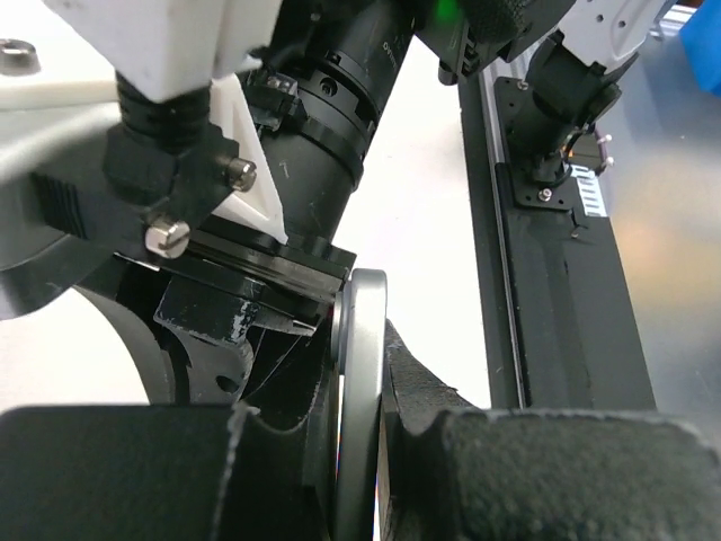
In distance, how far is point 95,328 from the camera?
1.207 feet

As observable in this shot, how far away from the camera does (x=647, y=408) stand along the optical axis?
418 millimetres

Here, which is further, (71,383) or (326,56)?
(71,383)

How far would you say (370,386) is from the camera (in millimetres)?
91

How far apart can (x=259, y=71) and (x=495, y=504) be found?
13.6 cm

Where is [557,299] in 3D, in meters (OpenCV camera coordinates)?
(0.199, 0.022, 0.452)

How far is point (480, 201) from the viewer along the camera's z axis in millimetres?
494

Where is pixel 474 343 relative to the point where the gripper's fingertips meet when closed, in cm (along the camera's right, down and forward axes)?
(10.8, 4.5, 27.2)

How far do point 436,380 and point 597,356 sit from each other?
40.6 cm

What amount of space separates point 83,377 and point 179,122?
0.358 m

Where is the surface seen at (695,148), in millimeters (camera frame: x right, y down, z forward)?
(450, -175, 591)

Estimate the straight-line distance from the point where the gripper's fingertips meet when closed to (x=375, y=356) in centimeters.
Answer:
5.8

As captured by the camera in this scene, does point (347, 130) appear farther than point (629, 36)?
No

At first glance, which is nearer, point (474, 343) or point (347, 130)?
point (347, 130)

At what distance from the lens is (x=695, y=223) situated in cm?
53.5

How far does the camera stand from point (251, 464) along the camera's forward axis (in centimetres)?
4.6

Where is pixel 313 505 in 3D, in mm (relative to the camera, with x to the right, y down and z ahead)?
(-8, 36, 70)

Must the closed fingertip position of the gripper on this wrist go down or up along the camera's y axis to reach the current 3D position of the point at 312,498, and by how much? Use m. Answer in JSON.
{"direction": "down", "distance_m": 0.017}

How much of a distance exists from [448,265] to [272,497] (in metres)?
0.412

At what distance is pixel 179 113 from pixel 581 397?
439 millimetres

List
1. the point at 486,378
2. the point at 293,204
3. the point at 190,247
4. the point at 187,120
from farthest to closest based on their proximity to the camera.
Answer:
1. the point at 486,378
2. the point at 293,204
3. the point at 190,247
4. the point at 187,120

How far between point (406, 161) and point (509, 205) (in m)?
0.126

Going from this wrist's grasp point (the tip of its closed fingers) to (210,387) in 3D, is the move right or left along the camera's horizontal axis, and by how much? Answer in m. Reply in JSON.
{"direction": "left", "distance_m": 0.050}

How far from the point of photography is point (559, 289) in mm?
458

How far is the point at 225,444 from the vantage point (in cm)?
3.7

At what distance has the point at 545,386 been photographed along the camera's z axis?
1.348 feet

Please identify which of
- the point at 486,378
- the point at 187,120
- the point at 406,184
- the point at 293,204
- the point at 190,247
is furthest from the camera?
the point at 406,184
